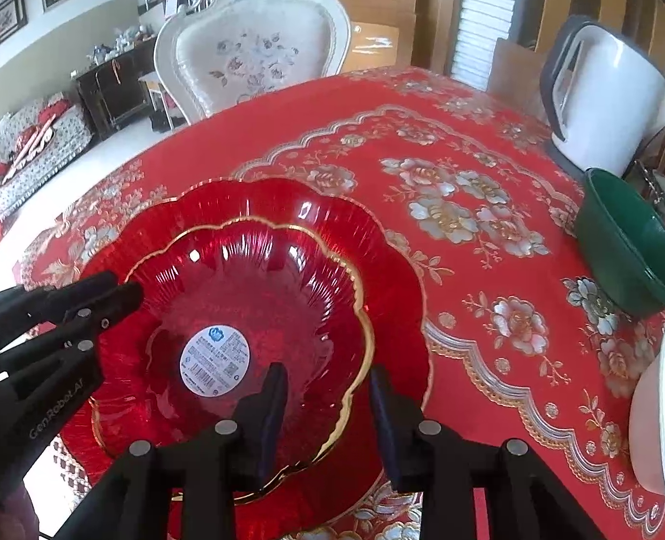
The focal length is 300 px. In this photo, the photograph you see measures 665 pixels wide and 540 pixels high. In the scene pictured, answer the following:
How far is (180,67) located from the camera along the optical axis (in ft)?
1.69

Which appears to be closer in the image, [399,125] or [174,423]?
[174,423]

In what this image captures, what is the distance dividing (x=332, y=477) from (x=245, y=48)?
2.606 feet

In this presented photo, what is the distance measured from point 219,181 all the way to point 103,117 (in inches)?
120.88

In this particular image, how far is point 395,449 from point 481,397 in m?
0.10

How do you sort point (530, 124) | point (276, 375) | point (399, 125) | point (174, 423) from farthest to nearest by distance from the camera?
1. point (530, 124)
2. point (399, 125)
3. point (174, 423)
4. point (276, 375)

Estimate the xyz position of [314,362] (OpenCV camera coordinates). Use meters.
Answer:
(-0.009, 0.049, 0.153)

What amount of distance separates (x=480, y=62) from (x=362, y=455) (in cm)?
109.4

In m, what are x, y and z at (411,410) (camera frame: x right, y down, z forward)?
(0.025, 0.043, 0.082)

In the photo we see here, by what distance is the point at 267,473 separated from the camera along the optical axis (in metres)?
0.06

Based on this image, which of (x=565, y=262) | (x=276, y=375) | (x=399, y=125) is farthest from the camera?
(x=399, y=125)

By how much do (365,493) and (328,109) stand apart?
15.77 inches

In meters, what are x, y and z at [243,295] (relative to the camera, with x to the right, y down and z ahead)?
(-0.055, 0.015, 0.177)

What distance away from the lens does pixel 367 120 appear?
33.5cm

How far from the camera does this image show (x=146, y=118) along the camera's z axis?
220.5 cm

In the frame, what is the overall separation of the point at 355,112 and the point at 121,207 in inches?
11.75

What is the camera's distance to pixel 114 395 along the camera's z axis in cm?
11.8

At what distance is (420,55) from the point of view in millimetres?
799

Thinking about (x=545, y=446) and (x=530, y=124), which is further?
(x=530, y=124)

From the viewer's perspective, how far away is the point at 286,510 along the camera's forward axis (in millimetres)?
77

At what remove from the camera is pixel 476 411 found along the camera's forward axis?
13.8 centimetres

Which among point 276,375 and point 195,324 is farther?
point 195,324

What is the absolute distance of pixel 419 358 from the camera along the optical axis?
11.3 centimetres
